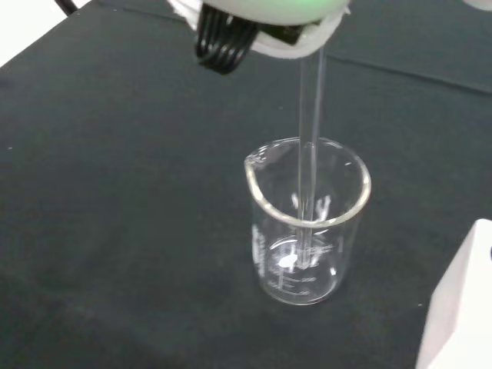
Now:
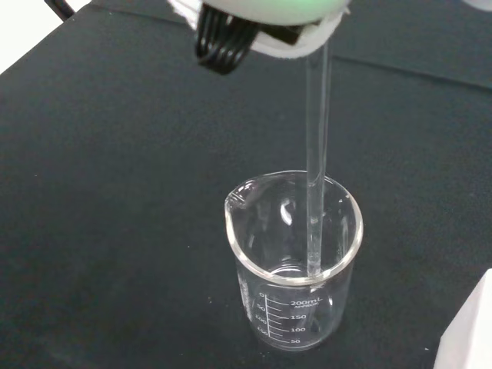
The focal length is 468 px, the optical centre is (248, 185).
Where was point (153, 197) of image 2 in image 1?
[162, 173]
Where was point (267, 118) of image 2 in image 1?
[267, 107]
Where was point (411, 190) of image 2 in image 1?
[402, 171]
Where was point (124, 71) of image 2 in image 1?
[130, 62]
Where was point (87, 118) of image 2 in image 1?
[95, 103]
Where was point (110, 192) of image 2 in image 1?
[120, 169]
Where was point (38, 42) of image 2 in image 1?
[44, 34]
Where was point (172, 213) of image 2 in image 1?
[181, 188]
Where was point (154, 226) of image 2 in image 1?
[164, 199]
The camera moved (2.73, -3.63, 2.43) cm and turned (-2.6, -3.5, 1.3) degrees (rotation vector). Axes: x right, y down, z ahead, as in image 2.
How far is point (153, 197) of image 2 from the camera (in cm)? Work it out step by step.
Same point in image 1: (162, 173)
Lens distortion: small
Corrected for the turn = (162, 173) rotated by (2.6, 3.5, -1.3) degrees = (191, 154)
Disparity in y = 154 − 197 = -43 px
Pixels from centre = 154 − 185 = -31 px
Depth = (focal length × move down − pixels from centre × move ahead) / disparity = (468 × (-3.63) − (-31) × 2.43) / (-43) = (-1698.84 − (-75.33)) / (-43) = -1623.51 / (-43) = 37.8 cm
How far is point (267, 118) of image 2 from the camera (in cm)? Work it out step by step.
Same point in image 1: (267, 107)
Lens distortion: small
Corrected for the turn = (267, 107) rotated by (2.6, 3.5, -1.3) degrees = (294, 84)
Disparity in y = 84 − 118 = -34 px
Pixels from centre = 84 − 185 = -101 px
Depth = (focal length × move down − pixels from centre × move ahead) / disparity = (468 × (-3.63) − (-101) × 2.43) / (-34) = (-1698.84 − (-245.43)) / (-34) = -1453.41 / (-34) = 42.7 cm
